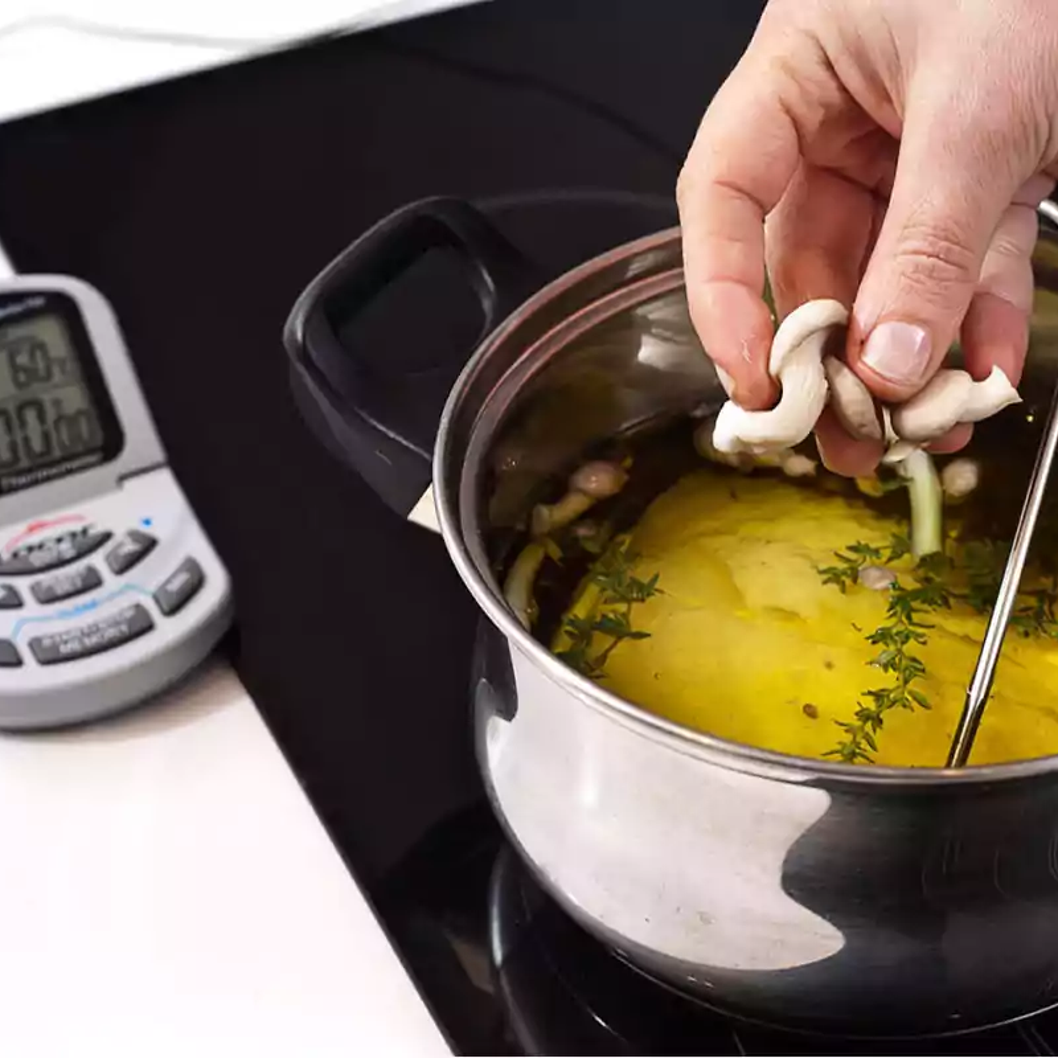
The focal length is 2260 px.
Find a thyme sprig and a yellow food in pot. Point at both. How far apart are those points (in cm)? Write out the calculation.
Thyme sprig: at (915, 626), depth ≈ 57.6 cm
Yellow food in pot: at (815, 634), depth ≈ 57.3 cm
Offset across the image ≈ 2.6 cm
Depth offset = 57.6 − 57.3 = 0.3 cm
Straight-line distance = √(offset across the image² + depth offset²) = √(2.6² + 0.3²) = 2.6 cm
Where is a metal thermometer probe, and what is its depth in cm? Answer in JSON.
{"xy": [1040, 482], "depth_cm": 56.2}
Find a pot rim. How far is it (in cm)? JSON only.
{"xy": [865, 771], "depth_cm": 45.7}
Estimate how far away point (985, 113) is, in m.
0.558
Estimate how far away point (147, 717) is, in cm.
62.0
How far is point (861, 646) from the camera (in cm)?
56.9
